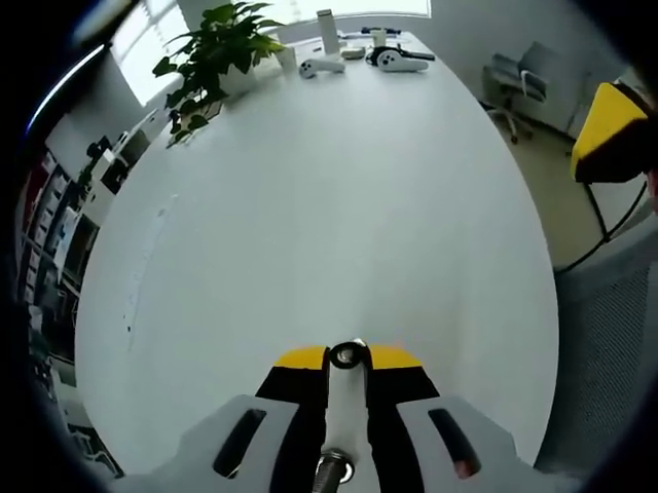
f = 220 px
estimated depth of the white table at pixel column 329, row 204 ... 241 millimeters.
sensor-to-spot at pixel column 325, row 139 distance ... 301 millimeters.
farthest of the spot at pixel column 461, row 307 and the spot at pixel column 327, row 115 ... The spot at pixel column 327, row 115.
